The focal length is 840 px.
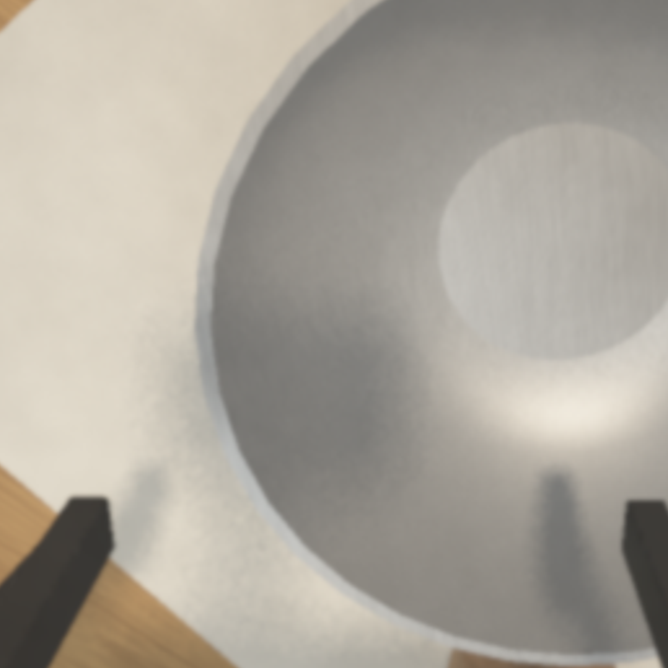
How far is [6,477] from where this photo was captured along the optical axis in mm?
257

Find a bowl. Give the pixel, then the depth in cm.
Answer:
[614, 270], 21.0 cm

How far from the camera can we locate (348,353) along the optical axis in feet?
0.68

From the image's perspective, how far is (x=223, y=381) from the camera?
0.17 meters

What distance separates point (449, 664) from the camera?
272 millimetres

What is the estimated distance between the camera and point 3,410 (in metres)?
0.25

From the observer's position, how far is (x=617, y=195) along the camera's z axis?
0.20 m

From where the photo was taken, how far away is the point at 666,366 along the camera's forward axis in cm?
21.7
